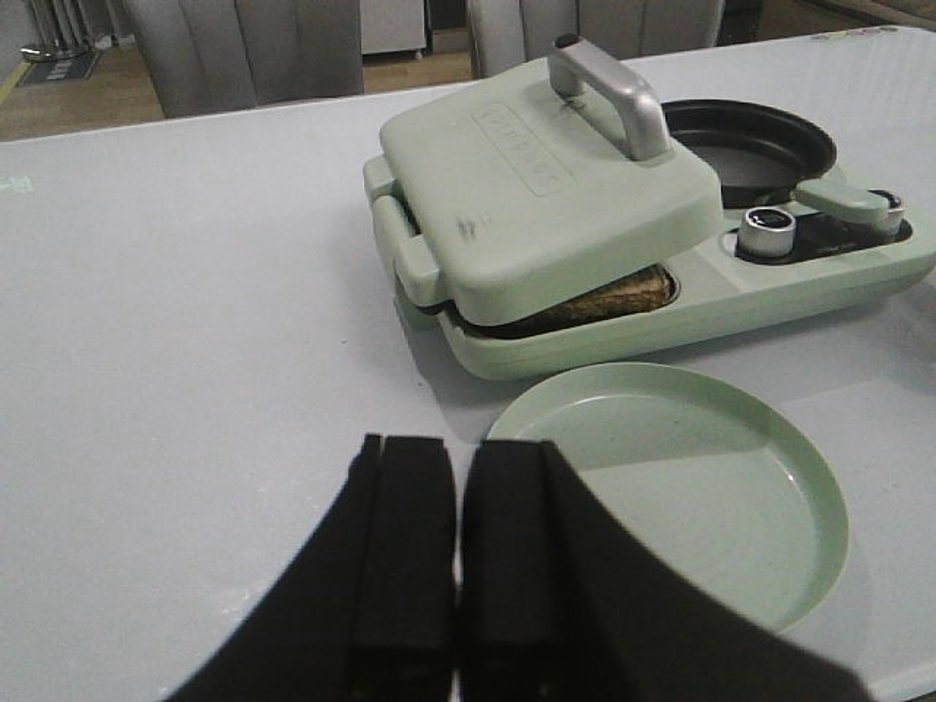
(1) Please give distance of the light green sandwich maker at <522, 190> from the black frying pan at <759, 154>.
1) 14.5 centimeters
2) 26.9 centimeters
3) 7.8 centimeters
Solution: 2)
